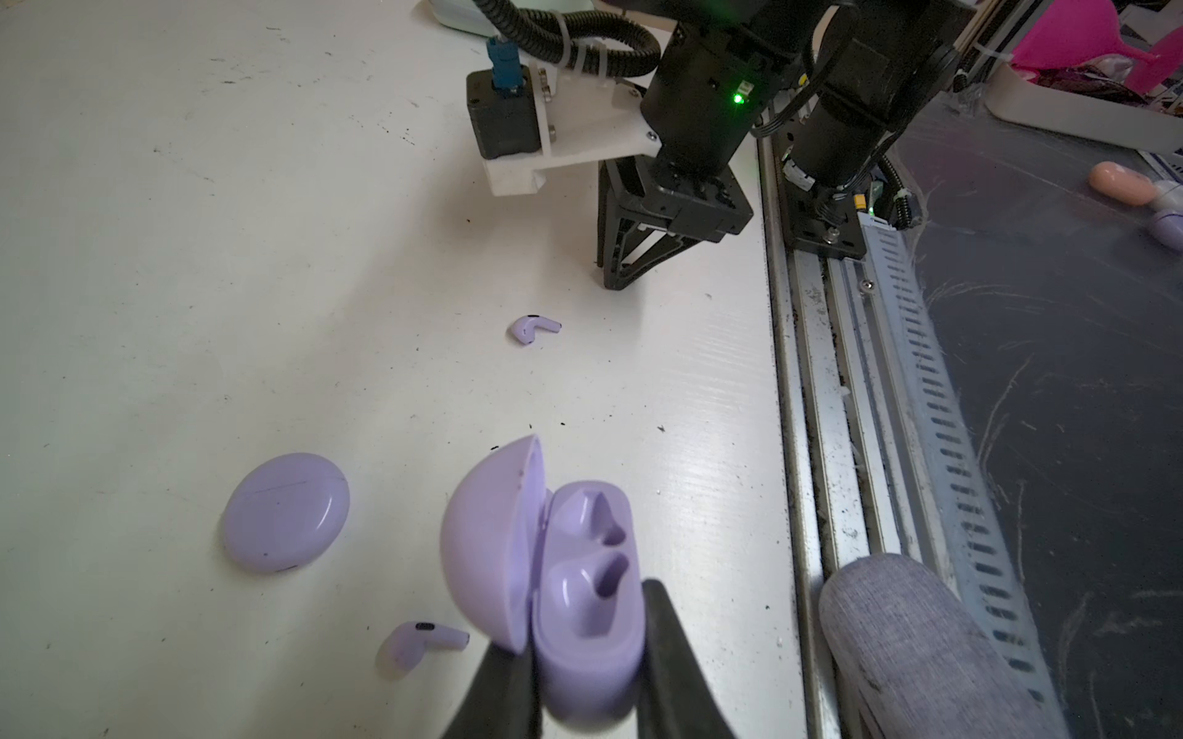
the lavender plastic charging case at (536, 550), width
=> 45 mm.
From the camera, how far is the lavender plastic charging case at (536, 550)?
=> 83 mm.
